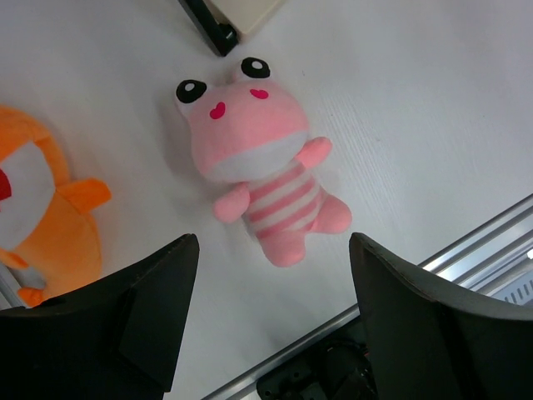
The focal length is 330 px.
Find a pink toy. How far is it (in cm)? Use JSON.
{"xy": [252, 143], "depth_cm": 27.3}
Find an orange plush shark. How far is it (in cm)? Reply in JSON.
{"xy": [48, 233], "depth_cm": 26.5}
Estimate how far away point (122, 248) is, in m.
0.34
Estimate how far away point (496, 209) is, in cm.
42.5
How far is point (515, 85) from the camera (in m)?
0.41
